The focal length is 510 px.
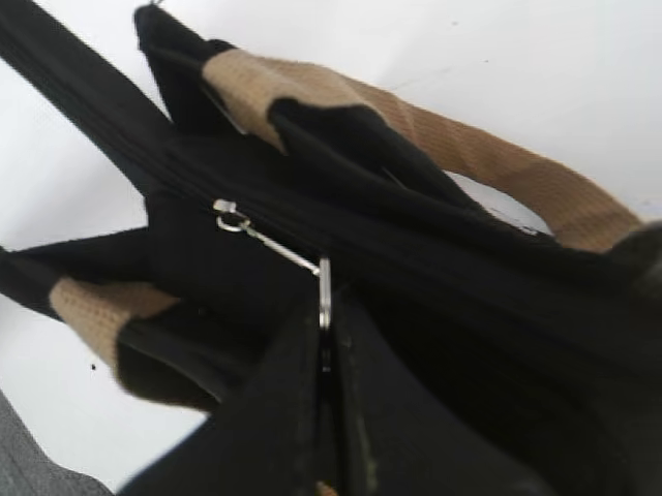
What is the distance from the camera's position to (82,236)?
0.37 meters

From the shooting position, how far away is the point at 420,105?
0.991 ft

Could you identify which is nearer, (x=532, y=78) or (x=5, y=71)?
(x=532, y=78)

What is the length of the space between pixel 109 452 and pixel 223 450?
0.33 metres

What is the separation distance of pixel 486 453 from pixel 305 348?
0.04m

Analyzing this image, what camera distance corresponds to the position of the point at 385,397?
0.08 metres

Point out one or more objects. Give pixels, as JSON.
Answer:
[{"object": "bag", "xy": [465, 311]}, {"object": "zipper", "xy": [272, 244]}]

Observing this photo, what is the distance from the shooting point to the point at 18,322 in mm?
385

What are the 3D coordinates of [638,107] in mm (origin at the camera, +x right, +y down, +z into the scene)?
(157, -62, 263)

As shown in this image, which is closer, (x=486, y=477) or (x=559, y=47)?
(x=486, y=477)

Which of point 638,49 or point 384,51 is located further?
point 384,51

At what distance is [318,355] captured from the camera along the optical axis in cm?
9.3

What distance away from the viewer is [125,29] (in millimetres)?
385

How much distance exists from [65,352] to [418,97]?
30.0cm

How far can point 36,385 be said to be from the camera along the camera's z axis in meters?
0.37

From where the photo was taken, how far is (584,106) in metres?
0.27

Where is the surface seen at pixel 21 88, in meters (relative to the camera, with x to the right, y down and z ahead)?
(-0.253, -0.114, 0.415)

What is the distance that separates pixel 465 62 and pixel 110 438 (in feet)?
1.09
